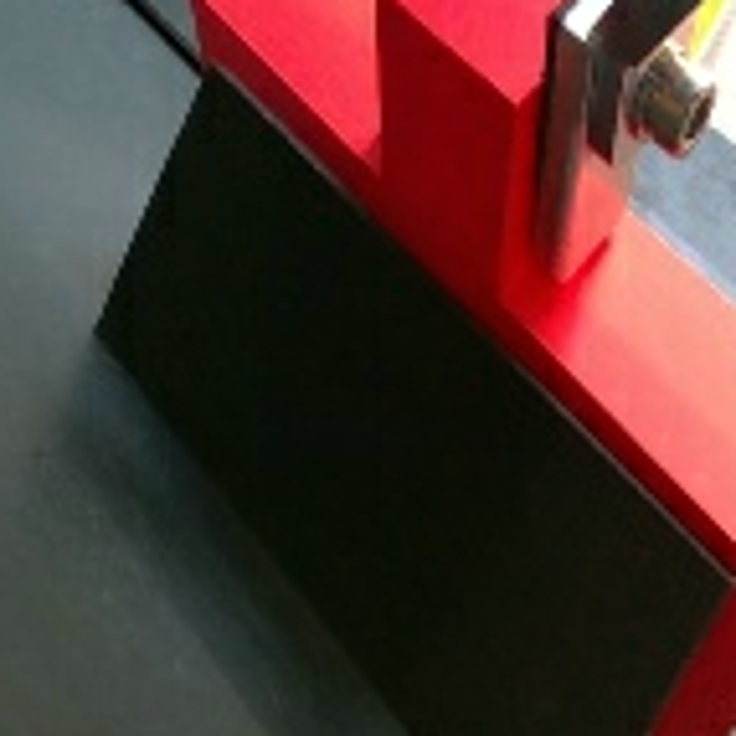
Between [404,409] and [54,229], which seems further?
[54,229]

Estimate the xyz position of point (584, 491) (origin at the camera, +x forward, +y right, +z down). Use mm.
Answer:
(125, 34, 15)

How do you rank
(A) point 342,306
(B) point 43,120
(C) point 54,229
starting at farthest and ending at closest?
(B) point 43,120 > (C) point 54,229 > (A) point 342,306

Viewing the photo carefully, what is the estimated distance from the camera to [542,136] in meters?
0.120

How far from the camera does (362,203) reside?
0.515 feet

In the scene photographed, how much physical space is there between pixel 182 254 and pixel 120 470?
0.036 m

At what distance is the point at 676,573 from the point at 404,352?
2.05 inches

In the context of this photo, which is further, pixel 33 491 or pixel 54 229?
pixel 54 229

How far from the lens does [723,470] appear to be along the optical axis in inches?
4.88

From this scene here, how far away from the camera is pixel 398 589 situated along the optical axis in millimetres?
139

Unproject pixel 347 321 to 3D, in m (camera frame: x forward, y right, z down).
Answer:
(0.145, -0.003, -0.006)

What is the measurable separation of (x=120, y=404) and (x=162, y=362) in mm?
10

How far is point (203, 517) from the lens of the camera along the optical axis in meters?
0.148

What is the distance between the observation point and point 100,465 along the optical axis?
0.140m

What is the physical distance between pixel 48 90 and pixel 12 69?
0.011 metres

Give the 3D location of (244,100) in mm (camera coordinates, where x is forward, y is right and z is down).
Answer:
(156, -23, -39)

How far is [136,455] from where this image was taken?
14.9cm

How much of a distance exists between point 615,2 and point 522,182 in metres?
0.025

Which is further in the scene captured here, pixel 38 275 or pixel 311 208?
pixel 38 275

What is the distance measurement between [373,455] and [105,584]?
0.150ft

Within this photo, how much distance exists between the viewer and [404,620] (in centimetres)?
13.9

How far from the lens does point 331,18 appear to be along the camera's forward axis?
0.173 metres

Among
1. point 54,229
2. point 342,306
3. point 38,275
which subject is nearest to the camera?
point 342,306
